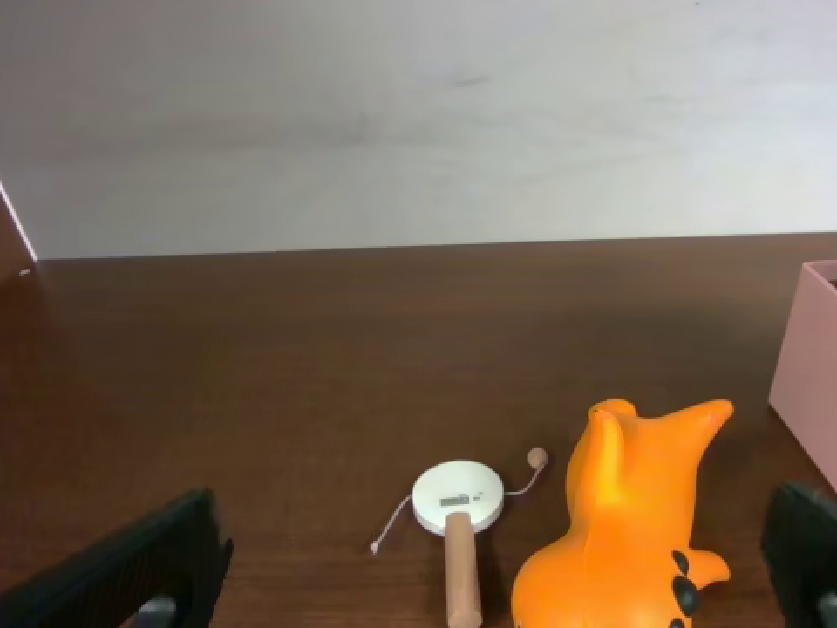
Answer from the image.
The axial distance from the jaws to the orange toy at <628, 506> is 4.1 inches.
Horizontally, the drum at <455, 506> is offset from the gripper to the left.
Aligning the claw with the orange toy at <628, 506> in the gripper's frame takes 2.1 inches right and 4.0 inches down.
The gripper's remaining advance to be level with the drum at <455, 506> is 6.0 inches.
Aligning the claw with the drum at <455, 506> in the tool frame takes 0.9 inches left and 5.9 inches down.
